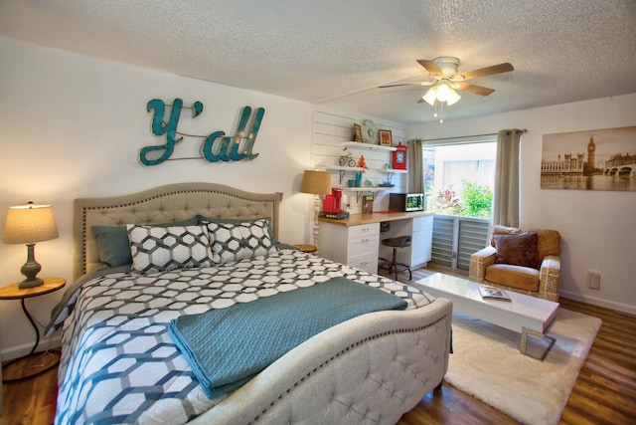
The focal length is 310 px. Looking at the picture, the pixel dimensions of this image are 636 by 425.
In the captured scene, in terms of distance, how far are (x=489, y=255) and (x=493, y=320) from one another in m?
1.24

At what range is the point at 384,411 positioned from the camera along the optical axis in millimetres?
1513

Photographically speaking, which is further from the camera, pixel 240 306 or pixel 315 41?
pixel 315 41

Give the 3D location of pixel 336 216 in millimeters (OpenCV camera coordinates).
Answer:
(227, 49, 3844)

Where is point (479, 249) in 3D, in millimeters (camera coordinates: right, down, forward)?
(2373, 540, 4570)

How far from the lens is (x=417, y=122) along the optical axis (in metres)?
5.03

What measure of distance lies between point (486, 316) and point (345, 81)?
2435 mm

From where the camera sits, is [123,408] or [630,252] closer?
[123,408]

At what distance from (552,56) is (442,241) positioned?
319 centimetres

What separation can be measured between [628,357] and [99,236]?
4318mm

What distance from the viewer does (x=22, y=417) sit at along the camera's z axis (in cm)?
177

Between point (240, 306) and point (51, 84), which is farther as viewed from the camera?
point (51, 84)

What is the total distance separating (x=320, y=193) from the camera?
357 centimetres

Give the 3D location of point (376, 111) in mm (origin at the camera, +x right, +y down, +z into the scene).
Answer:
(805, -1389, 4305)

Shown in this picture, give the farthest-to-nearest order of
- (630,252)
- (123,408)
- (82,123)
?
(630,252) > (82,123) > (123,408)

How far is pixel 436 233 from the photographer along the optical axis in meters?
5.08

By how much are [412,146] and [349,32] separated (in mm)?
3388

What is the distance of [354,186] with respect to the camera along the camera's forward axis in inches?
173

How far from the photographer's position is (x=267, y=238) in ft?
9.53

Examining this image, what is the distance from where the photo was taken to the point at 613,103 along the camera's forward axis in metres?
3.35

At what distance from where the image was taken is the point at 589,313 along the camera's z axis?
3348 mm

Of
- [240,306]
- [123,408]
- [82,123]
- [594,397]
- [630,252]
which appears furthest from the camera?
[630,252]

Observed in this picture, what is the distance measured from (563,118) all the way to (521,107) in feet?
1.53
